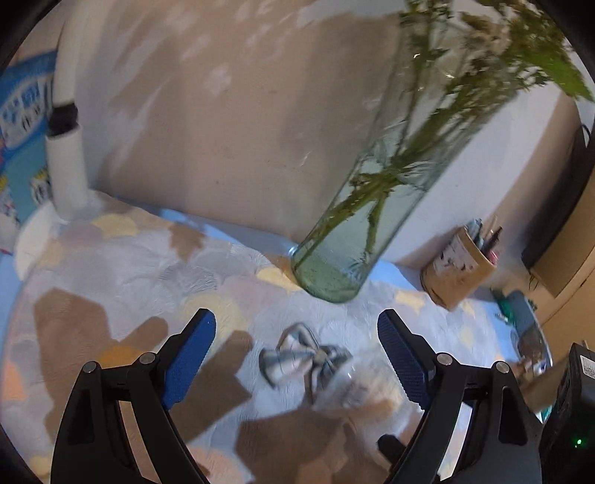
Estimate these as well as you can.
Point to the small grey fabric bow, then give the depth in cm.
column 301, row 359, 18 centimeters
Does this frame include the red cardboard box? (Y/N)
N
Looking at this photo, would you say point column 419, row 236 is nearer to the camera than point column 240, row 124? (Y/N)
N
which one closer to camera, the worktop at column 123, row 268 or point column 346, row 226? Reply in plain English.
Comparing the worktop at column 123, row 268 and point column 346, row 226, the smaller distance from the camera belongs to the worktop at column 123, row 268.
